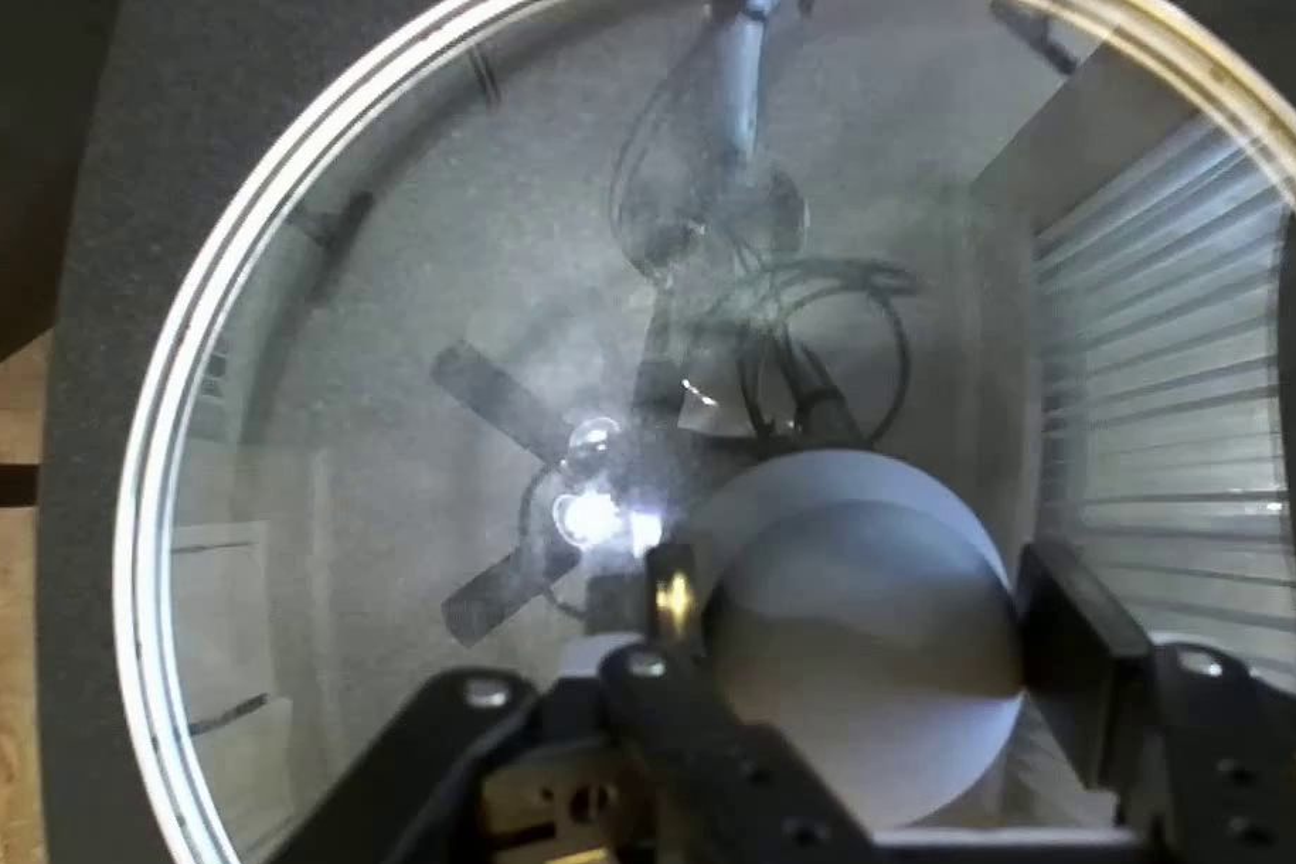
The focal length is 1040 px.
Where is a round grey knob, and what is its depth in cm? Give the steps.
Location: (871, 666)
Edge pixels: (762, 463), (964, 792)
Size in the image = √((964 − 762)² + (792 − 463)²) = 386 px
Actual size ≈ 6.2 cm
Depth = focal length × actual size / size in the image = 1040 × 6.2 / 386 = 16.7 cm
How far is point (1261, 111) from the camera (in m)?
0.20
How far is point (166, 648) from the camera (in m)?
0.20
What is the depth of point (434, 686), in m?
0.12
